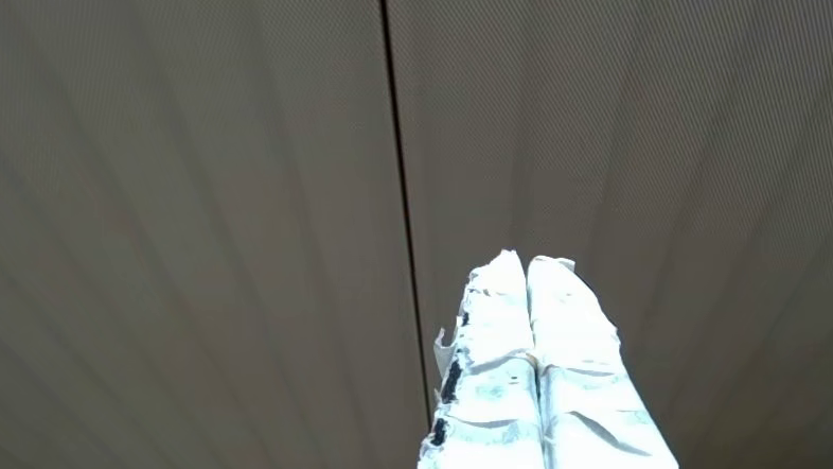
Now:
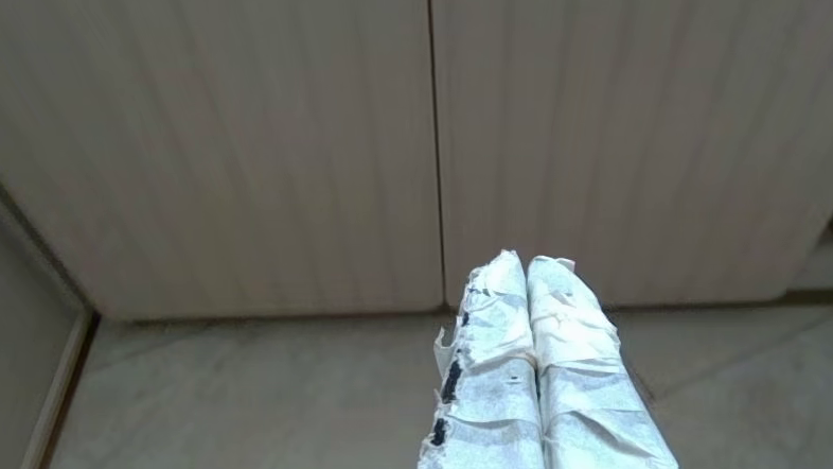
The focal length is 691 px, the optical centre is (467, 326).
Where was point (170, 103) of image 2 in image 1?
[72, 328]
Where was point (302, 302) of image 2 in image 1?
out of view
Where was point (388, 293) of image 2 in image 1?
out of view
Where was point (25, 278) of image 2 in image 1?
out of view
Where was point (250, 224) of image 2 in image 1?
[194, 428]
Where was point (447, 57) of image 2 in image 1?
[435, 286]
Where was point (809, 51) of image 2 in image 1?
out of view
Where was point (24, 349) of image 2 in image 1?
out of view
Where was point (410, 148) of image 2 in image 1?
[389, 366]
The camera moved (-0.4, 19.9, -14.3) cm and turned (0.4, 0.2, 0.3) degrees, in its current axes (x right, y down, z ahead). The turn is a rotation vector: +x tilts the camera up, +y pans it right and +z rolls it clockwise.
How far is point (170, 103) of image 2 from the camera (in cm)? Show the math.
In image 1: (72, 328)
Lens distortion: small
Without the rotation = (72, 328) rotated by (-0.4, -0.2, -0.3) degrees = (69, 335)
Parallax in y = 335 - 103 = 232 px
Pixels from centre = 335 - 326 = 9 px
Depth = (focal length * move down - pixels from centre * move ahead) / parallax = (691 * 19.9 - 9 * (-14.3)) / 232 = (13750.9 - (-128.7)) / 232 = 13879.6 / 232 = 59.8 cm
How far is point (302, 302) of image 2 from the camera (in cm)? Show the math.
In image 1: out of view, so can't triangulate
Depth by eye ≈ 84.4 cm
